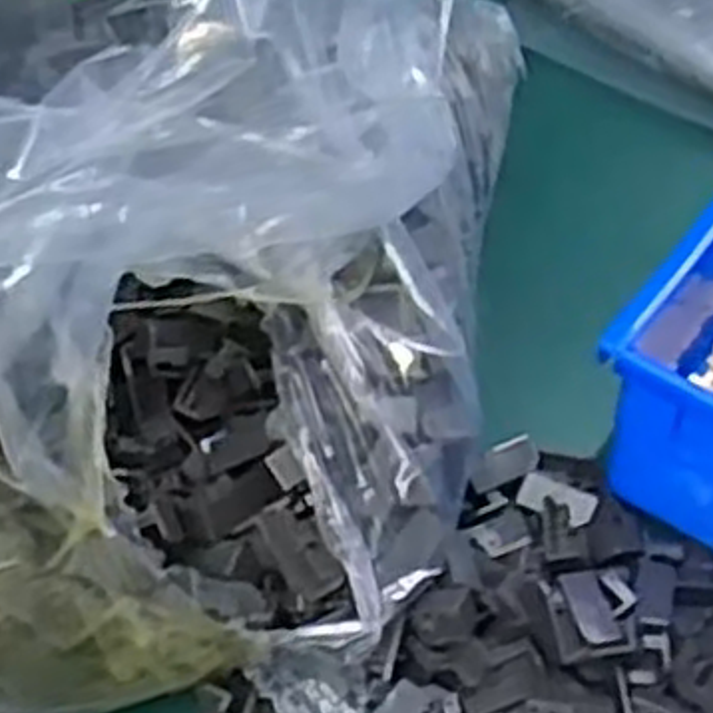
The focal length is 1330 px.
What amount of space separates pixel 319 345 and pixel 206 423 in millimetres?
56

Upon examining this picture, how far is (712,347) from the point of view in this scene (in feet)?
1.30

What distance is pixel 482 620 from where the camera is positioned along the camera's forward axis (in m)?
0.33

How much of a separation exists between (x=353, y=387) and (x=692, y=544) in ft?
0.37

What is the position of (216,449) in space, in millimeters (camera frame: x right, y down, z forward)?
(-36, 24, 346)

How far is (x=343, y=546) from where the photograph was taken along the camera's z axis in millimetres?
302

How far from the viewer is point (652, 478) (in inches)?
13.80

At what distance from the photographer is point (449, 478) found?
0.32 metres

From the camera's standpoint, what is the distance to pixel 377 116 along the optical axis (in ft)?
0.84

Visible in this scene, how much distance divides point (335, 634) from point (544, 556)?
6.5 centimetres

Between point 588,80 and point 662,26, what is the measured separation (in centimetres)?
3.6

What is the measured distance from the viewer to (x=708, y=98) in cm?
44.5

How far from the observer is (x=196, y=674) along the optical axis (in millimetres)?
308

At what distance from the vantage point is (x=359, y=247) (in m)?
0.31

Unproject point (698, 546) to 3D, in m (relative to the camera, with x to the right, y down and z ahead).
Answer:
(0.093, 0.052, 0.355)

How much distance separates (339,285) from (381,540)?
0.06 metres

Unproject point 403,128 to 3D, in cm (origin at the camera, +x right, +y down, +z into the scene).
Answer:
(0.9, -4.4, 25.9)
